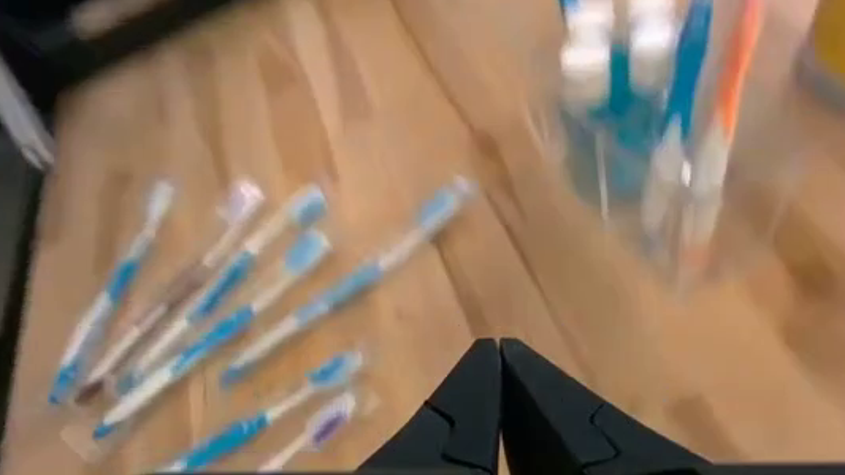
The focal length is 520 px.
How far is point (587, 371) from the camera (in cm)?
25.6
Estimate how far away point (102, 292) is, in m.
0.384
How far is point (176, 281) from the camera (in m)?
0.365
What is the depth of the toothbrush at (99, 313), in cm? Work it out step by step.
True size ≈ 18.4 cm
Edge pixels: (50, 403), (170, 183)
Size in the image = √((170 - 50)² + (403 - 183)²) = 251 px
Depth = focal length × true size / size in the image = 520 × 18.4 / 251 = 38.1 cm
